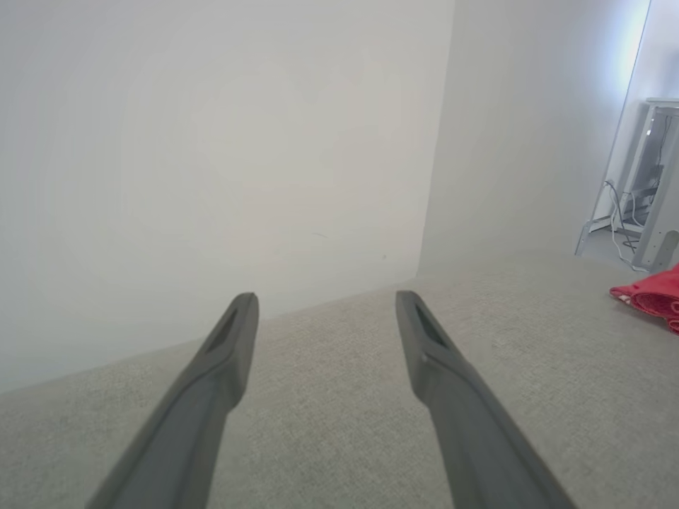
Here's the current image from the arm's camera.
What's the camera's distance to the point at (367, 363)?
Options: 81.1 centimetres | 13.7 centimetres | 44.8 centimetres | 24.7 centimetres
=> 24.7 centimetres
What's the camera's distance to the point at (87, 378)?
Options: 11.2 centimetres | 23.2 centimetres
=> 23.2 centimetres
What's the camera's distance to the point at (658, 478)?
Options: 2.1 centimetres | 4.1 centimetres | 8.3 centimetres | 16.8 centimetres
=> 16.8 centimetres
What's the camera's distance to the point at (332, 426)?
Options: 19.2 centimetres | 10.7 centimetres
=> 19.2 centimetres
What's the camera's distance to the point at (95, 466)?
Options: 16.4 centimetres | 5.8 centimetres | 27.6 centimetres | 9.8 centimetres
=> 16.4 centimetres
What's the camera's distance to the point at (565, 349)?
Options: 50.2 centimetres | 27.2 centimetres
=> 27.2 centimetres
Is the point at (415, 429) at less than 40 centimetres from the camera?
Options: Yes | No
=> Yes
